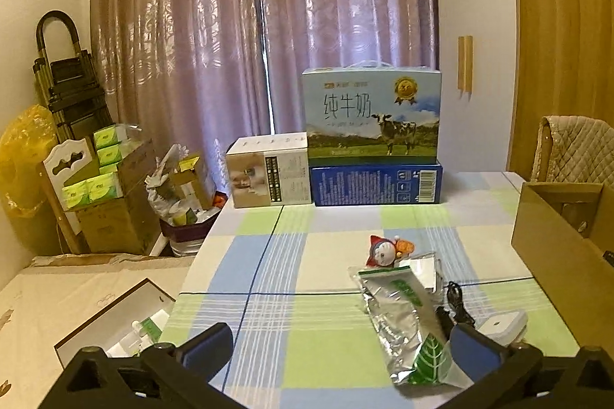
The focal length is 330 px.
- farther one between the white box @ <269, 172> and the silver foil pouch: the white box
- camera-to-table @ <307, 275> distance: 54.1 centimetres
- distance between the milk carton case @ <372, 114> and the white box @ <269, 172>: 25.1 centimetres
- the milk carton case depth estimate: 62.8 centimetres
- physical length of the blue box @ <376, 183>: 28.5 centimetres
